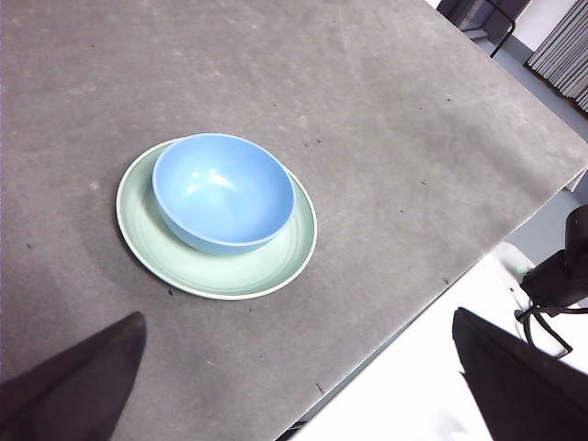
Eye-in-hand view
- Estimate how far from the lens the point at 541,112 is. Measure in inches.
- 34.9 in
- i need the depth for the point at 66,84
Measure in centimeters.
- 47.5 cm
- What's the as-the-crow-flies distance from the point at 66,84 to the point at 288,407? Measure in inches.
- 16.6 in
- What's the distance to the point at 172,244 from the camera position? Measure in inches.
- 15.9 in
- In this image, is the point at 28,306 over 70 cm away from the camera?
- No
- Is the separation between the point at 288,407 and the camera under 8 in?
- No
